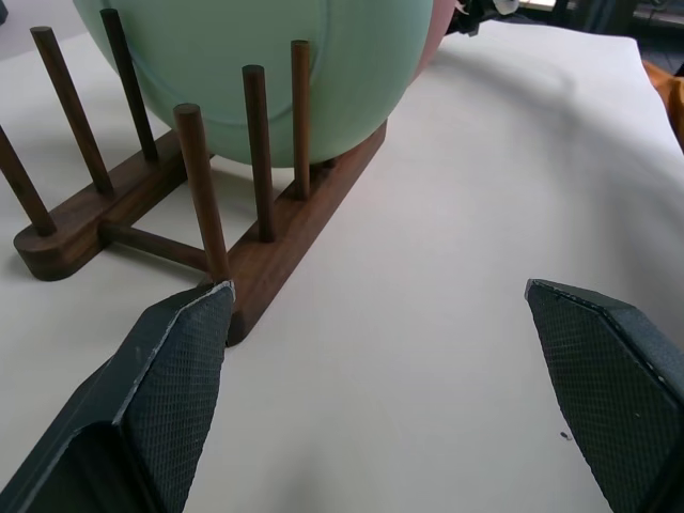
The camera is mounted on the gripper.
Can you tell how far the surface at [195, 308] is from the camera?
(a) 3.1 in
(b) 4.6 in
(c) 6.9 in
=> a
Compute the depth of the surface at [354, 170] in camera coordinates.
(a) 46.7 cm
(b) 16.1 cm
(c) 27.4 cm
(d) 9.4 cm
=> c
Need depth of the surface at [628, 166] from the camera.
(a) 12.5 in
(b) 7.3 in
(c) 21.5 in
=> a
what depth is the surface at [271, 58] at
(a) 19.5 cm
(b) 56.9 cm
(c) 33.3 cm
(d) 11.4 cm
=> a
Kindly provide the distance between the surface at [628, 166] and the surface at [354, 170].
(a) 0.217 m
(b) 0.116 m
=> a
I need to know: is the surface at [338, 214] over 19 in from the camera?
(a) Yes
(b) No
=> b
